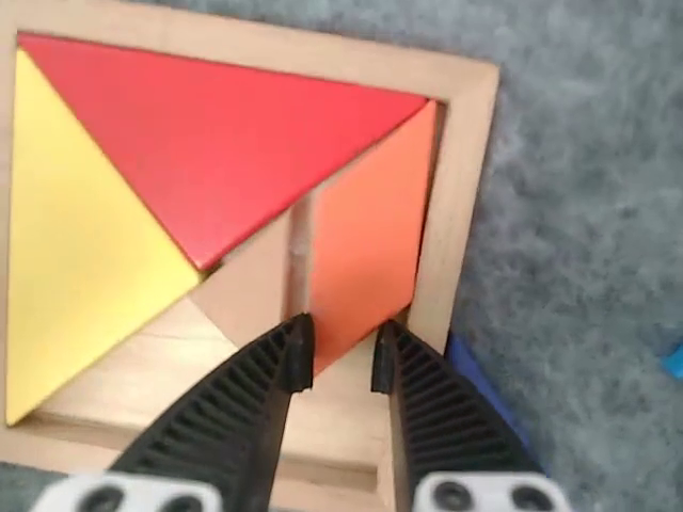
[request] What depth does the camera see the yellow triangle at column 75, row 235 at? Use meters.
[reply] 0.122
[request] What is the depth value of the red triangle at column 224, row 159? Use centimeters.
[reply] 11.6
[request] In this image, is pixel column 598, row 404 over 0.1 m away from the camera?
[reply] Yes
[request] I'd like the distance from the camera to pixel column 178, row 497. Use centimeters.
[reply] 7.2
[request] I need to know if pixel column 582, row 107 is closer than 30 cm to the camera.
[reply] Yes
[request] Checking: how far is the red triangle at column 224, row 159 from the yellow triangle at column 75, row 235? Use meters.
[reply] 0.043
